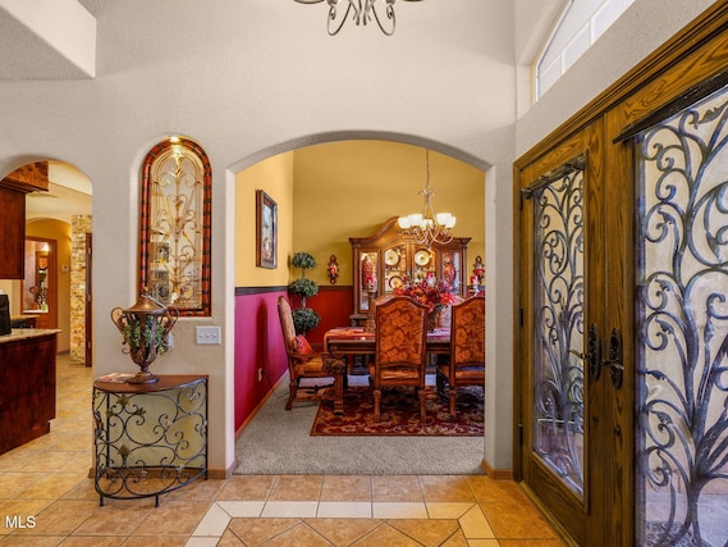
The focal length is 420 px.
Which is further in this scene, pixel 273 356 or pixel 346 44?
pixel 273 356

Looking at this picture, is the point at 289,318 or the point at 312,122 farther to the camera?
the point at 289,318

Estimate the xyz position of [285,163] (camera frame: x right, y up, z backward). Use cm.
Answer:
(-122, 171, -643)

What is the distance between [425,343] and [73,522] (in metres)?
2.84

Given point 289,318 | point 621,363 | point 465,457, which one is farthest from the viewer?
point 289,318

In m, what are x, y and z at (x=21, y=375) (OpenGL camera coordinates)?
(-2.85, -0.85, -3.39)

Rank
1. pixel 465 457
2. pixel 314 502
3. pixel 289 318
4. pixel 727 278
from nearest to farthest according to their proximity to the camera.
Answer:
pixel 727 278 → pixel 314 502 → pixel 465 457 → pixel 289 318

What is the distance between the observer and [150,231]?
2.94 metres

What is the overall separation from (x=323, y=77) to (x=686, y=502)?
2971mm

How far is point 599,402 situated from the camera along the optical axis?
6.38ft

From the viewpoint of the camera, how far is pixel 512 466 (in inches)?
114

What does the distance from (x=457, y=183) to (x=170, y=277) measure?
17.3ft

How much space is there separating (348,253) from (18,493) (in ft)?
16.8

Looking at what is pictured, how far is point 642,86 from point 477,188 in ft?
18.0

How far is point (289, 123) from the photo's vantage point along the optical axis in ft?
9.49

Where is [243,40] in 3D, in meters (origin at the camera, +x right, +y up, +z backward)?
(-0.85, 1.63, -2.90)

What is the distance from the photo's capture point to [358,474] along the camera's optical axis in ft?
9.61

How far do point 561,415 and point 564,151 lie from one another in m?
1.47

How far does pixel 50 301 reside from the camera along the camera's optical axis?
7960 millimetres

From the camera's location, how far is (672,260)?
156 cm

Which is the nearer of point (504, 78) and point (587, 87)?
point (587, 87)

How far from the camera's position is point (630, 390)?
174cm

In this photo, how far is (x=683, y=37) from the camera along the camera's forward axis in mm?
1438
